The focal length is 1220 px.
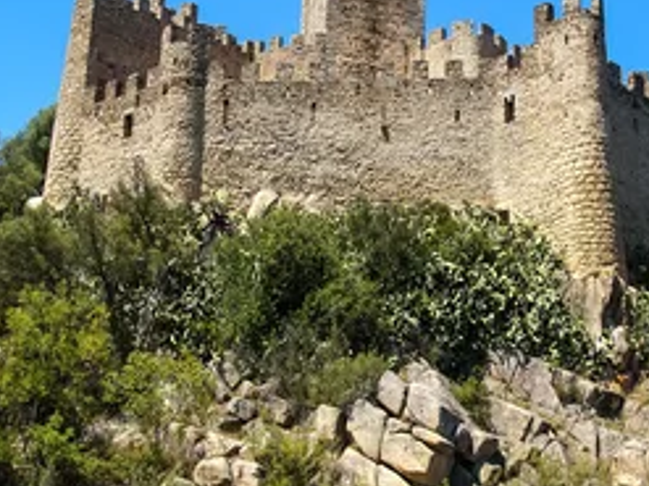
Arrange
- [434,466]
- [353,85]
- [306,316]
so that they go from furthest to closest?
[353,85] → [306,316] → [434,466]

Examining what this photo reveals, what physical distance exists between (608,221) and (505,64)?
7586mm

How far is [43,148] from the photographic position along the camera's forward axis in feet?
179

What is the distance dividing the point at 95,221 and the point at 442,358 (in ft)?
36.5

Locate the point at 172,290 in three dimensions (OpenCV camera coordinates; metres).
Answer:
(-4.54, 1.41, 37.53)

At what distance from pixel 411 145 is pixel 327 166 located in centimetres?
310

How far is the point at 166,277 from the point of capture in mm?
37440

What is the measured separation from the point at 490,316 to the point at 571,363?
2.84m

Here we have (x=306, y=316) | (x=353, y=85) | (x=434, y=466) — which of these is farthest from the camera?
(x=353, y=85)

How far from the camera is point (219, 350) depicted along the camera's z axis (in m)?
35.4

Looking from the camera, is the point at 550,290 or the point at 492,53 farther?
the point at 492,53

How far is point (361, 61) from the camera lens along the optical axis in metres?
50.7

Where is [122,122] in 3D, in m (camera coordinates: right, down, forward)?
(-7.20, -4.36, 44.83)

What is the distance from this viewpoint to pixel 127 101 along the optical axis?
147ft

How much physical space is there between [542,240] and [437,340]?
6422mm

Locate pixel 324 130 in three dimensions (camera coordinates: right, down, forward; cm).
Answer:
(2, -400, 4331)

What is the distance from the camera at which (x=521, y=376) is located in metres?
34.6

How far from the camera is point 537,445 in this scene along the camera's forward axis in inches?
1248

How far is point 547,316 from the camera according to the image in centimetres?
3583

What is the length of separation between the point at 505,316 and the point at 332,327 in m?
5.32

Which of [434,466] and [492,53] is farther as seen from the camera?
[492,53]

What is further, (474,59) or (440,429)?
(474,59)

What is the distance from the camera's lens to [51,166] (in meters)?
46.9
